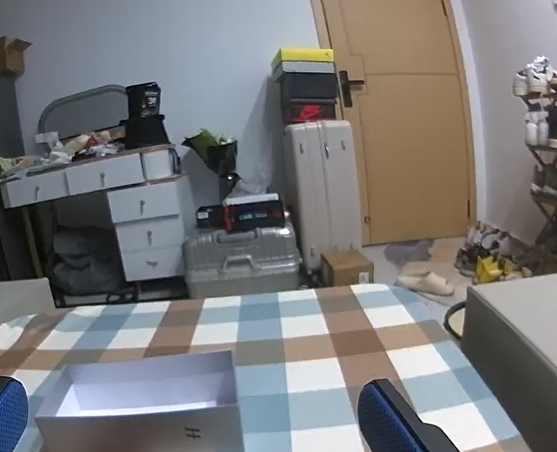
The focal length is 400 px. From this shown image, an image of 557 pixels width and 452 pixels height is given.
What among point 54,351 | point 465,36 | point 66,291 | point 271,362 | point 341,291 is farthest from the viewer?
point 465,36

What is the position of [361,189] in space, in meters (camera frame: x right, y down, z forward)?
(0.501, -0.219, 2.336)

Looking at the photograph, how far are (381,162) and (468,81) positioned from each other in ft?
2.69

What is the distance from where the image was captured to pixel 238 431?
29.7 centimetres

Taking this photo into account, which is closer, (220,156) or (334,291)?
(334,291)

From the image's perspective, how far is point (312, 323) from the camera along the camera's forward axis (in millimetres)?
565

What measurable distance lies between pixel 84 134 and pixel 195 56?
78.6 centimetres

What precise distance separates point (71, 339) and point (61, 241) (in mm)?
1648

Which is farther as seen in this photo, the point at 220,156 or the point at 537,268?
the point at 220,156

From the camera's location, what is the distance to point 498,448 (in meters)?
0.28

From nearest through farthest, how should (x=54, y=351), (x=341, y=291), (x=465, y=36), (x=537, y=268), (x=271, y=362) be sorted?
1. (x=271, y=362)
2. (x=54, y=351)
3. (x=341, y=291)
4. (x=537, y=268)
5. (x=465, y=36)

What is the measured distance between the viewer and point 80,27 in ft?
6.51

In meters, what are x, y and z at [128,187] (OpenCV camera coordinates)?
(-0.697, -0.192, 1.766)

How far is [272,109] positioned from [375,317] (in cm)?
182.0

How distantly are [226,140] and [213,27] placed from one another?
2.359 feet

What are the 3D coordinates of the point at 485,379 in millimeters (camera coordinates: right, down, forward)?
(273, 181, 429)

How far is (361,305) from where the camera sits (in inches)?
23.94

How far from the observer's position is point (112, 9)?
1.98 meters

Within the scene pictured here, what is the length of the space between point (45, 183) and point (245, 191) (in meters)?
1.00

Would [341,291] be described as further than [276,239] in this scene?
No

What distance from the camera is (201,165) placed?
216.5 centimetres

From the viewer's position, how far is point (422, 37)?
7.060ft

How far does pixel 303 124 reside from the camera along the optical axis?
1753 millimetres
